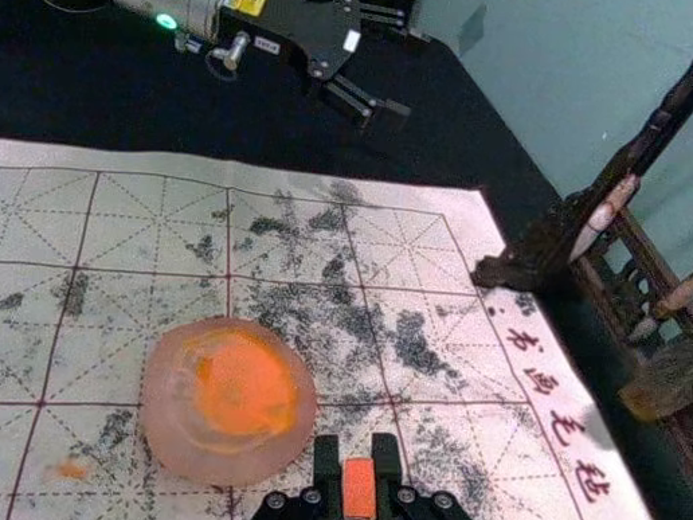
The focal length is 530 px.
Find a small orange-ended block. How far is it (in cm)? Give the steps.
Pixel: (357, 472)
Edge pixels: (359, 458), (359, 519)
Apparent span = 519 - 458 = 61 px
Real span ≈ 1.6 cm
Distance = focal length * real span / apparent span = 530 * 1.6 / 61 = 13.9 cm
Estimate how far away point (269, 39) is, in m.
0.368
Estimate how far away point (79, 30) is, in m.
0.567
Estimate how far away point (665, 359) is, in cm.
26.9
